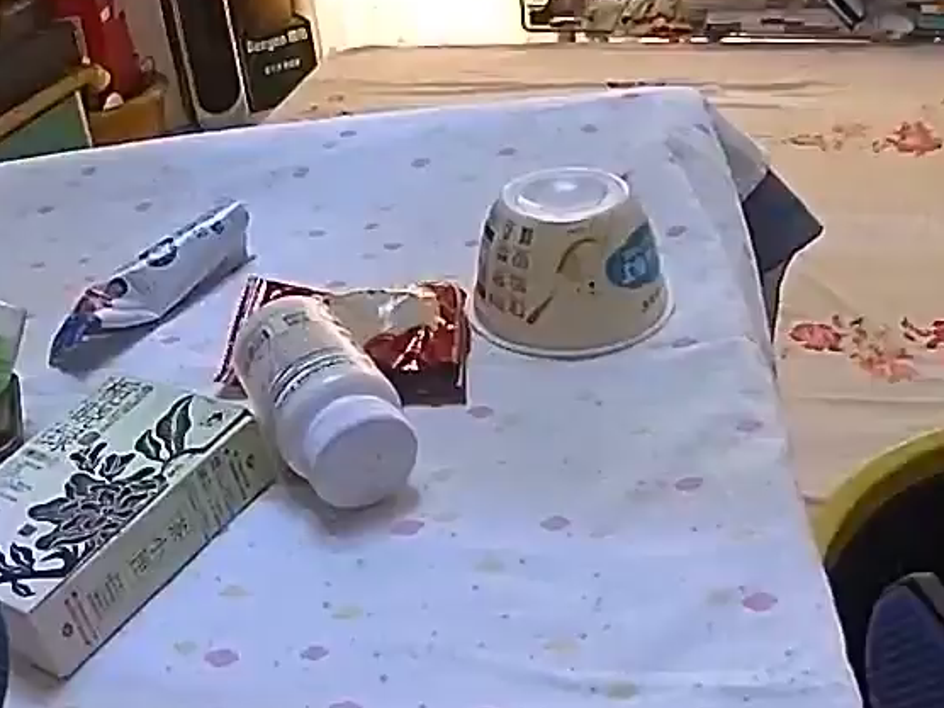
Question: Is it correct to say that the white supplement bottle at (337,423) sits nearer to the camera than the toothpaste tube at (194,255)?
Answer: yes

Question: If the photo were mistakenly rotated 180 degrees and then flipped top-to-bottom, which side of centre would the floral tea box at (101,508) be on, right or left?
Answer: right

Question: If something struck the toothpaste tube on its left as seen in the photo, would the toothpaste tube move toward the middle or the edge of the frame?
Answer: the middle

Question: Moving straight at a fixed speed, which of the toothpaste tube or the white supplement bottle at (337,423) would take the camera more seconds to touch?
Answer: the toothpaste tube

Question: If the toothpaste tube were slid sideways to the farther side edge of the photo, which edge would it reach, right or left?
Answer: right

